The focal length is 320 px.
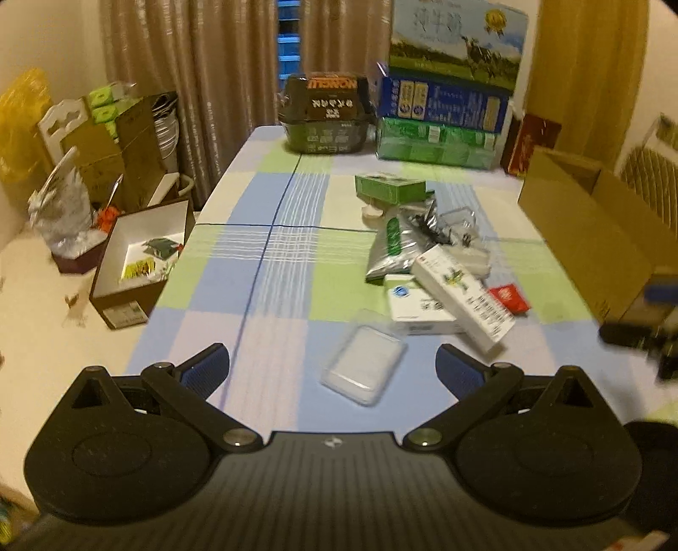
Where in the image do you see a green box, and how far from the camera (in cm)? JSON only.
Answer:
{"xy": [390, 187], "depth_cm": 44.9}

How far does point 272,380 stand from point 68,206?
3.244 ft

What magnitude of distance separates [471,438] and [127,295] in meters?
0.703

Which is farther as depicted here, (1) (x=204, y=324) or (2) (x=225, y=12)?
(2) (x=225, y=12)

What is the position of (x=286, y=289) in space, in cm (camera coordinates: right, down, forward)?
(-5.7, 2.2, 38.1)

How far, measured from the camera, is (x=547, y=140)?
54.4 centimetres

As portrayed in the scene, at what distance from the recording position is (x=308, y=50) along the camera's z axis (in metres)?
1.233

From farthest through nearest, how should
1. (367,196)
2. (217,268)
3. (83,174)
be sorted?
(83,174) > (367,196) > (217,268)

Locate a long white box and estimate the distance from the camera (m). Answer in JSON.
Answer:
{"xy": [462, 297], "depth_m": 0.303}

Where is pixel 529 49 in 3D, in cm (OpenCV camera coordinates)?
(55.2, -62.1, 59.6)

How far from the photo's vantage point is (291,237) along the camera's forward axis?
17.78 inches

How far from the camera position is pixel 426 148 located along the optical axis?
0.619m

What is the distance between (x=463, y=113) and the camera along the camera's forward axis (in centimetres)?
56.1

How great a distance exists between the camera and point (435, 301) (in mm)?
337

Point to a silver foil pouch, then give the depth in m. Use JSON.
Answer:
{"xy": [394, 246], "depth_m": 0.398}

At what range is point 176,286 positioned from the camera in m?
0.373

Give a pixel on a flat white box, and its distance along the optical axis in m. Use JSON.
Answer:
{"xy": [418, 312], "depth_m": 0.326}

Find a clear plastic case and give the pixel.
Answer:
[362, 369]

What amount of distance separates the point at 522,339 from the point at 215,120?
166.4 cm

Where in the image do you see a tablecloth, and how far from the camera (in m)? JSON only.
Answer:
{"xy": [271, 271], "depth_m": 0.402}

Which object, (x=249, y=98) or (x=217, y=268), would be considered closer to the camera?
(x=217, y=268)

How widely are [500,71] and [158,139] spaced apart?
4.549ft

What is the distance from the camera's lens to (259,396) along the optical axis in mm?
277
